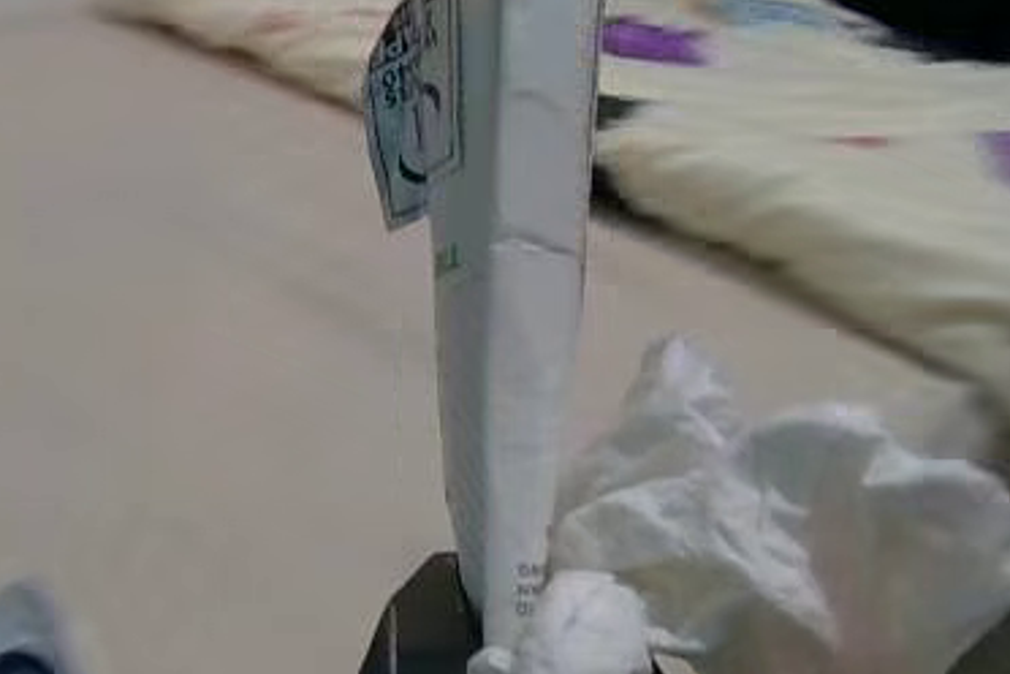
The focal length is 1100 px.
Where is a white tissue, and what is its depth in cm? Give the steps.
Location: (821, 566)
Edge pixels: (619, 423), (957, 656)
Size in the image = sqrt((957 - 619)**2 + (656 - 423)**2) = 411 px
True size ~ 3.3 cm
Distance = focal length * true size / size in the image = 1100 * 3.3 / 411 = 8.8 cm
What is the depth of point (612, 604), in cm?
7.6
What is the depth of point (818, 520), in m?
0.087
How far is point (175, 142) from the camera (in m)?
0.847
